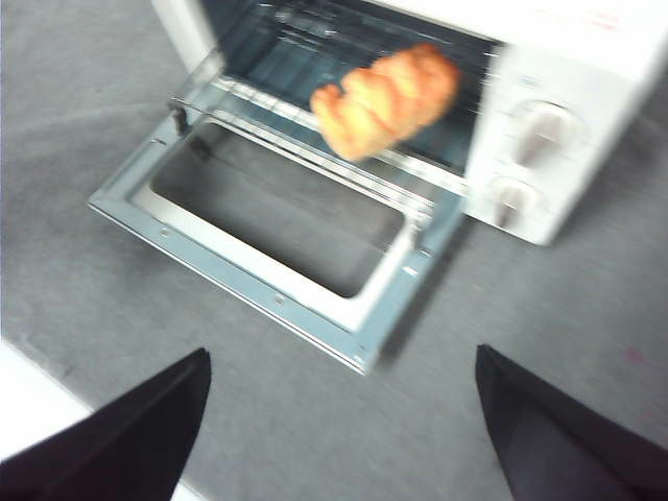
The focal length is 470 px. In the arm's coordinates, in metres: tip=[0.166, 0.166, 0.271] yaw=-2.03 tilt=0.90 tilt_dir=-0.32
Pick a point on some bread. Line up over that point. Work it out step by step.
Bread: at (386, 96)
Spot straight below the gripper: (400, 463)
Offset right in the image ≈ 0.009 m (measured parallel to the ground, though from here the point appears left of the landing spot)
Offset up in the image ≈ 0.228 m
Image right, in the arm's axes = (cos(yaw), sin(yaw)) = (cos(-2.03), sin(-2.03)) = (-0.443, -0.896)
Image up, in the arm's axes = (-sin(yaw), cos(yaw)) = (0.896, -0.443)
Move = offset right × image right + offset up × image up = 0.009 × (-0.443, -0.896) + 0.228 × (0.896, -0.443) = (0.200, -0.109) m
New position = tip + move = (0.166, 0.166) + (0.200, -0.109) = (0.366, 0.057) m
Length of the move = √(0.200² + (-0.109)²) = 0.228 m
Lined up before the move (within 0.02 m)? 0.228 ≥ 0.02, so no
